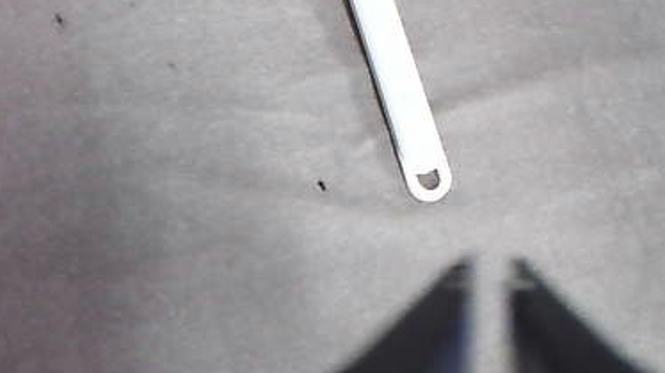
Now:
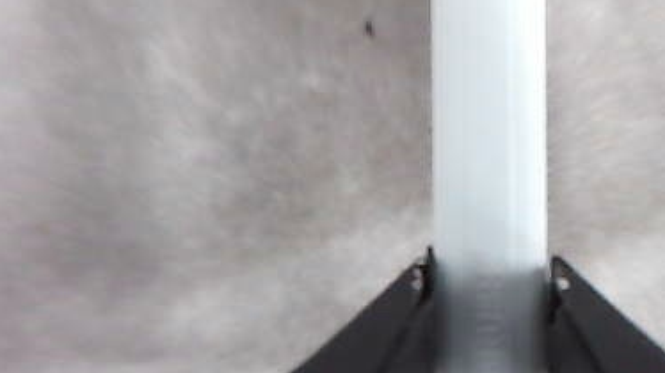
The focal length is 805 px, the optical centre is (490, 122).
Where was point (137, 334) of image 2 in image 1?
[270, 103]
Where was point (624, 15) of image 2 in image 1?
out of view
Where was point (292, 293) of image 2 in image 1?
[354, 91]
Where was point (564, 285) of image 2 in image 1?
on the gripper
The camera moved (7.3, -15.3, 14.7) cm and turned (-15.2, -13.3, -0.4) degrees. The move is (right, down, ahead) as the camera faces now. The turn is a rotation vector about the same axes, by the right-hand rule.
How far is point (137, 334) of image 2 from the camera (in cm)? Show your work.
Match in image 1: (270, 103)
Lens distortion: small
Without the rotation = (270, 103) rotated by (15.2, 13.3, 0.4) degrees = (459, -114)
Disparity in y = -114 - 334 = -448 px
Pixels from centre = -114 - 122 = -236 px
Depth = (focal length * move down - pixels from centre * move ahead) / disparity = (805 * (-15.3) - (-236) * 14.7) / (-448) = (-12316.5 - (-3469.2)) / (-448) = -8847.3 / (-448) = 19.7 cm
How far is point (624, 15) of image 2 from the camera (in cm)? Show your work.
Match in image 1: out of view, so can't triangulate
Depth: about 23.4 cm
